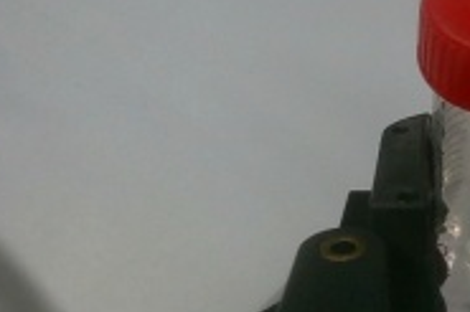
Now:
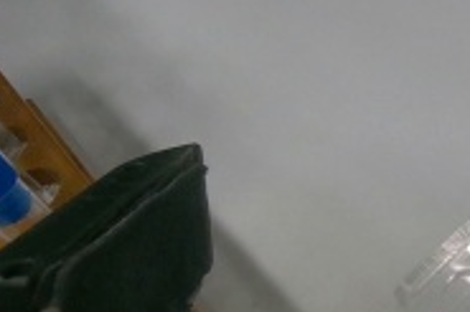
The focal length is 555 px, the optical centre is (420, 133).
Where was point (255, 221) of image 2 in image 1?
[44, 226]
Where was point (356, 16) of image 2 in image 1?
out of view
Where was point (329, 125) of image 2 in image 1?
[160, 81]
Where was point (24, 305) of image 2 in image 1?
on the gripper
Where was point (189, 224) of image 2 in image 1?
on the gripper
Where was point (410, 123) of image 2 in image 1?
[272, 74]
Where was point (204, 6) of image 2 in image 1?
out of view
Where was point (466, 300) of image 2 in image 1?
out of view
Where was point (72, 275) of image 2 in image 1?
on the gripper
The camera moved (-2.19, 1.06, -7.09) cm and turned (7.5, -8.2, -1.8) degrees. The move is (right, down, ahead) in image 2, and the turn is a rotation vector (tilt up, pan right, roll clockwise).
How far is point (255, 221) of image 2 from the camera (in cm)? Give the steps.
In image 1: (44, 226)
Lens distortion: small
Corrected for the turn = (44, 226) rotated by (-7.5, 8.2, 1.8) degrees = (138, 282)
Disparity in x = 138 − 255 = -117 px
Pixels from centre = 138 − 420 = -282 px
Depth = (focal length × move right − pixels from centre × move ahead) ÷ disparity = (555 × (-2.19) − (-282) × (-7.09)) ÷ (-117) = (-1215.45 − 1999.38) ÷ (-117) = -3214.83 ÷ (-117) = 27.5 cm
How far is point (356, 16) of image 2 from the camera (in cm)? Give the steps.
In image 1: out of view, so can't triangulate
Estimated depth ≈ 37.9 cm
